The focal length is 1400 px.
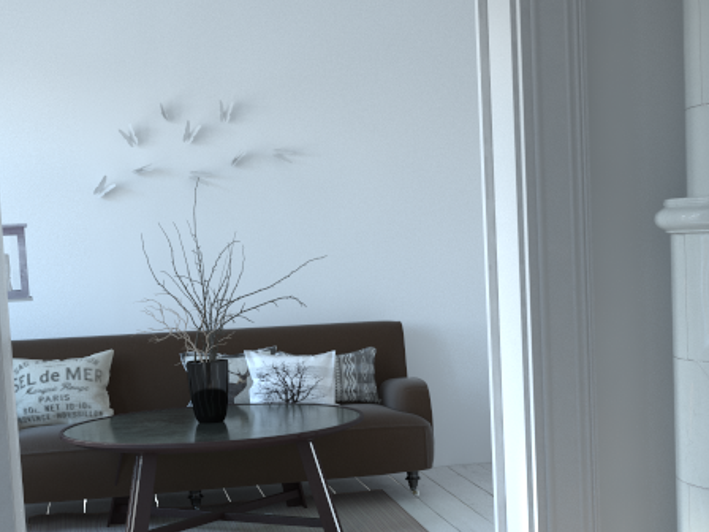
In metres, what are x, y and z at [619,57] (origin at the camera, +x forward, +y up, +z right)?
(3.70, 0.55, 0.70)

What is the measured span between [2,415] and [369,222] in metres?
4.41

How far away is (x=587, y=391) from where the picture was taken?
11.9 ft

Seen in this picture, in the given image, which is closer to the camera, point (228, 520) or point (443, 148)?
point (228, 520)

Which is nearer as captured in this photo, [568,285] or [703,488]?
[703,488]

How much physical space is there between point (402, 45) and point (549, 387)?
169 inches

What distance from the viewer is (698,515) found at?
11.1 feet

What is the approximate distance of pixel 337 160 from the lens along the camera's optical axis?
7600mm

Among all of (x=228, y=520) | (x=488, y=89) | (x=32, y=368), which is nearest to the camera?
(x=488, y=89)

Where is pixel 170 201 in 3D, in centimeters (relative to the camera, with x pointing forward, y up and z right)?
(746, 32, -94)

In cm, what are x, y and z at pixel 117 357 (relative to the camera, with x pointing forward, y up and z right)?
(716, -46, -117)

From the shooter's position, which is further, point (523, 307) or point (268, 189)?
point (268, 189)

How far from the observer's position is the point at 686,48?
11.5 ft

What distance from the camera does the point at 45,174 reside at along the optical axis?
735 cm

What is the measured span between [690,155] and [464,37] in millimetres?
4333

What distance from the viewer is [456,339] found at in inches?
304

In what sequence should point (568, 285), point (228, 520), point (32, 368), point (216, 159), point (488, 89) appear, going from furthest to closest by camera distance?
point (216, 159) > point (32, 368) > point (228, 520) > point (488, 89) > point (568, 285)

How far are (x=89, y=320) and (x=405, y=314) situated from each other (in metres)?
1.65

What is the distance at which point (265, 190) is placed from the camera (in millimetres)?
7538

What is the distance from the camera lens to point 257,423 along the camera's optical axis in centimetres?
609

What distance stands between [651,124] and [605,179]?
0.19m

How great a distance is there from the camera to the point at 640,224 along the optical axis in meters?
3.72

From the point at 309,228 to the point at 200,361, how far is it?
1.54 meters
